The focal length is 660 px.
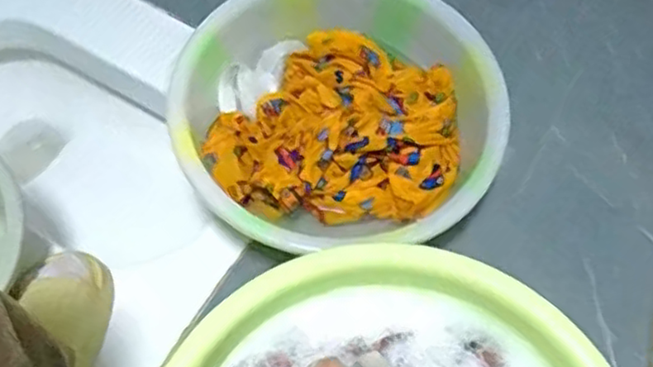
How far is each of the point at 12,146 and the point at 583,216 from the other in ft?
2.74

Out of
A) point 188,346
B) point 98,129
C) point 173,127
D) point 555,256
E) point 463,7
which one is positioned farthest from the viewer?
point 98,129

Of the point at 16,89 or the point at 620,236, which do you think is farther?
the point at 16,89

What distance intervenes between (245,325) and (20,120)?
63.9 cm

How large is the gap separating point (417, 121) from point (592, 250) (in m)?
0.26

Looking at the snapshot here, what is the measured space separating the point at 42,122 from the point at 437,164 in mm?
648

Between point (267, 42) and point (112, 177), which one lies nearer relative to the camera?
point (267, 42)

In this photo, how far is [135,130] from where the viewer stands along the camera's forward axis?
107.6 centimetres

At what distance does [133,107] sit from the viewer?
1061mm

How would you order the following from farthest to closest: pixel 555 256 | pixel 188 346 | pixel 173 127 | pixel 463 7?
pixel 463 7 → pixel 555 256 → pixel 173 127 → pixel 188 346

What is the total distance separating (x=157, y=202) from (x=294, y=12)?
491 mm

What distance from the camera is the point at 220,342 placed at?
1.786ft

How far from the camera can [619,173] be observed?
83.4cm

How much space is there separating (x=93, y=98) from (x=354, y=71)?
0.47 m

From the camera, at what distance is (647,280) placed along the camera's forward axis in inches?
29.56

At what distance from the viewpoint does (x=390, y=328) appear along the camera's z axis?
23.28 inches

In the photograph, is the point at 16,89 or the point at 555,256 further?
the point at 16,89

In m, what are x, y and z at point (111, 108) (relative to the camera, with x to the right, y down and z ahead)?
(-0.344, -0.120, 1.050)

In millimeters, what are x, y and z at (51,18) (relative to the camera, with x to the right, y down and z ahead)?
(-392, -235, 937)

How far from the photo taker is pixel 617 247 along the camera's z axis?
2.551ft

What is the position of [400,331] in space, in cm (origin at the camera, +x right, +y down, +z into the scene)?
(6.7, 13.3, 59.1)

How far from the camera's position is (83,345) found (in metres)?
0.64

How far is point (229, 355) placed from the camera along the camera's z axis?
55.8cm
